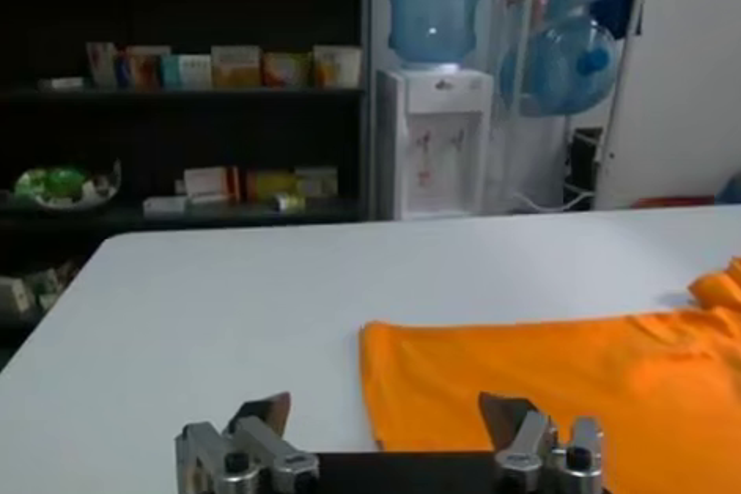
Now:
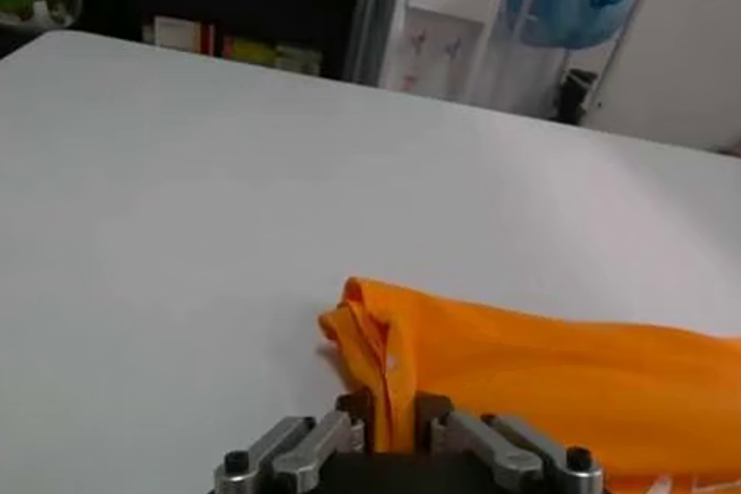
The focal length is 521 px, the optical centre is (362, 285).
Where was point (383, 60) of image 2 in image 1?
[394, 165]
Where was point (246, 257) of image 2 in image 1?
[311, 443]
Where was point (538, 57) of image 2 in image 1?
[541, 126]
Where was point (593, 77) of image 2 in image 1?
[599, 132]
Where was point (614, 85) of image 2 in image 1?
[621, 137]
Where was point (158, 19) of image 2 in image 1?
[187, 172]
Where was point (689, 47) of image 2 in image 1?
[686, 84]
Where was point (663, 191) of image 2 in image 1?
[692, 263]
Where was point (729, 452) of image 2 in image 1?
out of view
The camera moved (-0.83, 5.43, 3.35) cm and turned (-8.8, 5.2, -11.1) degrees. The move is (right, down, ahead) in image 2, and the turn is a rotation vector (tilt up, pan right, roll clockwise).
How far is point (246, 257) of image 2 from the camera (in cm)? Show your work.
Same point in image 1: (311, 443)
Lens distortion: small
Corrected for the turn = (311, 443) rotated by (8.8, -5.2, 11.1) degrees = (244, 344)
Shift in y = 344 - 257 = 87 px
Pixels from centre = 344 - 285 = 59 px
Depth = (focal length * move down - pixels from centre * move ahead) / shift = (521 * 5.43 - 59 * 3.35) / 87 = (2829.03 - 197.65) / 87 = 2631.38 / 87 = 30.2 cm
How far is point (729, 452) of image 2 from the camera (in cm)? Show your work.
Same point in image 1: out of view, so can't triangulate
Depth by eye: about 25.5 cm
